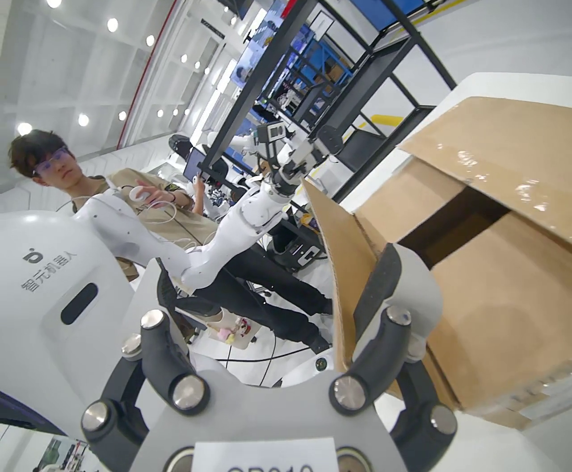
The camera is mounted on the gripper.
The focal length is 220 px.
3D dist the surface at (384,190) to the surface at (128,219) ... 54.2 centimeters.
the surface at (227,331) distance from viewpoint ... 126.2 centimeters.
true distance the surface at (227,331) to the surface at (470,266) ... 130.4 centimeters.
the surface at (118,277) depth value ... 35.7 centimeters.
the surface at (384,190) depth estimate ... 34.0 centimeters.
the surface at (128,219) vs the surface at (73,421) depth delta ... 23.6 centimeters.
